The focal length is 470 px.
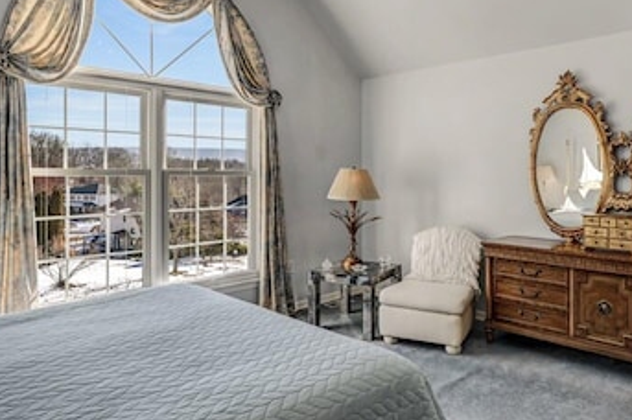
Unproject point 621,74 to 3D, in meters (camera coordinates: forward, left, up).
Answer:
(3.01, -2.24, 0.99)

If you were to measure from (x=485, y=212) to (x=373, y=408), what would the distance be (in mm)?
2844

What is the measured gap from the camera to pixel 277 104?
13.5ft

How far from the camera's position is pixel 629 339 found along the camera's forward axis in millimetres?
2706

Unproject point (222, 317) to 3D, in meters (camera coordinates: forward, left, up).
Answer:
(2.16, 0.38, -0.45)

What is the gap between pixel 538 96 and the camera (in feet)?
11.5

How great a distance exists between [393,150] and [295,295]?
5.56ft

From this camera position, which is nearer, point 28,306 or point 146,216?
point 28,306

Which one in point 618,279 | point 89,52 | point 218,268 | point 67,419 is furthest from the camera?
point 218,268

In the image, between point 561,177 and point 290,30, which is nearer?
point 561,177

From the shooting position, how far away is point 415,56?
422 cm

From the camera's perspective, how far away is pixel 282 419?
4.38 feet

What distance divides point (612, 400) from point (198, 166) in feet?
10.9

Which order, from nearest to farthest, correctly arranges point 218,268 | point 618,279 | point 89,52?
1. point 618,279
2. point 89,52
3. point 218,268

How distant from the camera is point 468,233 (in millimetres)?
3861

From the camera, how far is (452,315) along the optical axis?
333 cm

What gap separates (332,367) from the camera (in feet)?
5.15

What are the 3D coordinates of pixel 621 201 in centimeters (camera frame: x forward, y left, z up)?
(306, -221, 6)

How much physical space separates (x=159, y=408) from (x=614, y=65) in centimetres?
346

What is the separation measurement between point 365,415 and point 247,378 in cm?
37

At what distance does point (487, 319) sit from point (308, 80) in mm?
2665

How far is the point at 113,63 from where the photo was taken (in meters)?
3.48

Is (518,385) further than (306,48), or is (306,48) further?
(306,48)
